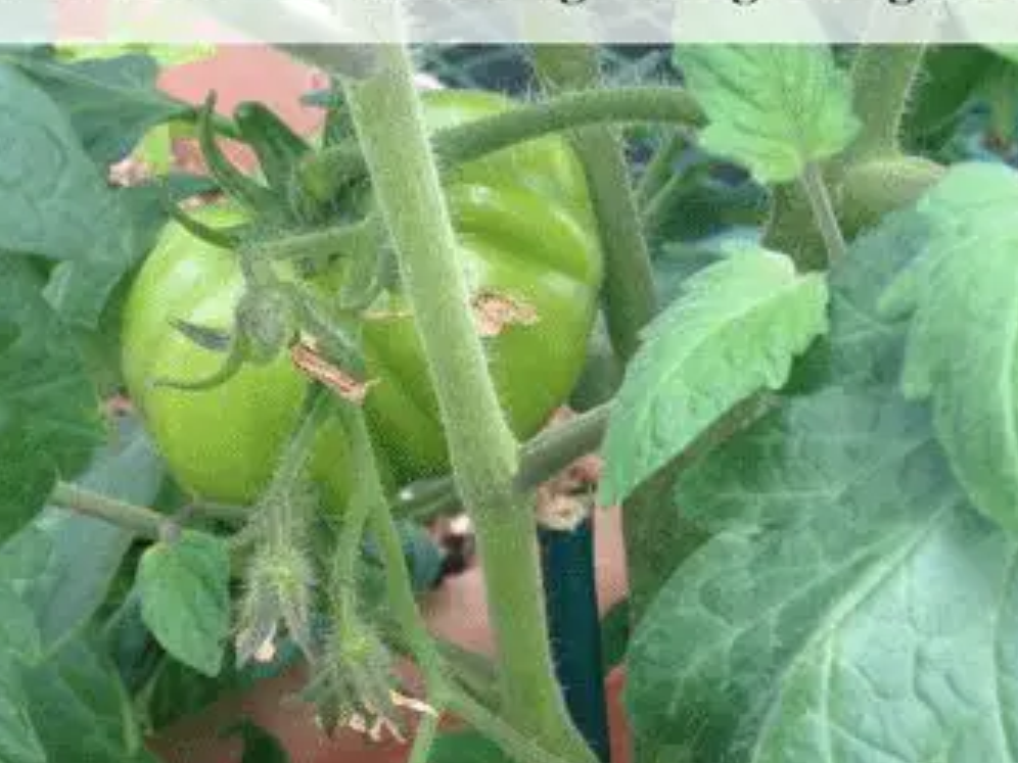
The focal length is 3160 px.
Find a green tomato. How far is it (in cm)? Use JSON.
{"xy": [400, 402], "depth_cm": 46.2}
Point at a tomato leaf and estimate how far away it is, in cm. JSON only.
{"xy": [893, 700], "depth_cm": 36.4}
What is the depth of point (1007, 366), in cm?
34.8
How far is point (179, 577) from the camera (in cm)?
44.2
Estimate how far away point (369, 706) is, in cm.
41.5
